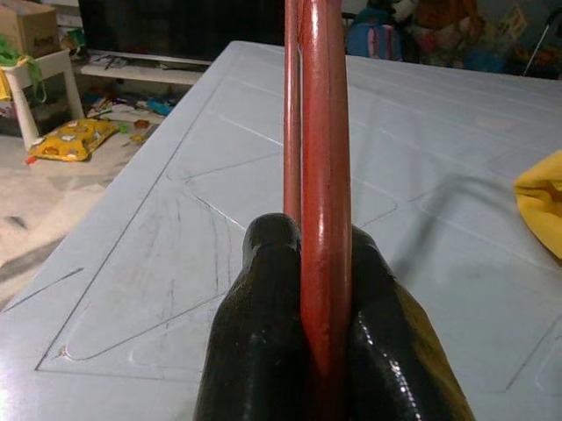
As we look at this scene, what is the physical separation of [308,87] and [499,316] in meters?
0.172

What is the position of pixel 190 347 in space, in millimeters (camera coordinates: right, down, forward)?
(-39, 57, 149)

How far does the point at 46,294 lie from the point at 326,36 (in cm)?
16.5

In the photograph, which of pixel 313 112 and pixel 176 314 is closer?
pixel 313 112

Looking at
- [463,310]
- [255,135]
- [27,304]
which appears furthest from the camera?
[255,135]

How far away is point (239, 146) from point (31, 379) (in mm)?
229

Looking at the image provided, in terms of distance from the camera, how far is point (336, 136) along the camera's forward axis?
0.067 meters

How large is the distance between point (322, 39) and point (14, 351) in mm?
158

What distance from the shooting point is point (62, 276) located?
17.3cm

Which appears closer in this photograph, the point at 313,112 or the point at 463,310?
the point at 313,112

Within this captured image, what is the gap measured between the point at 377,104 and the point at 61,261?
416mm

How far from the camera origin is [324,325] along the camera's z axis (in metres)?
0.059

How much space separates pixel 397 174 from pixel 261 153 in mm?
118

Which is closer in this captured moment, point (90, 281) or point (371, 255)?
point (371, 255)

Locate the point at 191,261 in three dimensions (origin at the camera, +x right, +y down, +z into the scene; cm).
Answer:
(-4.9, 2.7, 19.1)

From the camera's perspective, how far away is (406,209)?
0.260 m

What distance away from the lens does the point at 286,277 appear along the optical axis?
0.066 metres

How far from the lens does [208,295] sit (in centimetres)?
17.4

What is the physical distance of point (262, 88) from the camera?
492 millimetres

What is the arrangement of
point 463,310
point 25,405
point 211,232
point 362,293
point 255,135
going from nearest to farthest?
1. point 362,293
2. point 25,405
3. point 463,310
4. point 211,232
5. point 255,135

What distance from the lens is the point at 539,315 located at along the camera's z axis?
0.613ft

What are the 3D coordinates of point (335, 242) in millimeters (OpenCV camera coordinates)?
(8, 5, 61)

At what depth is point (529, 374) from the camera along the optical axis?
0.156 meters
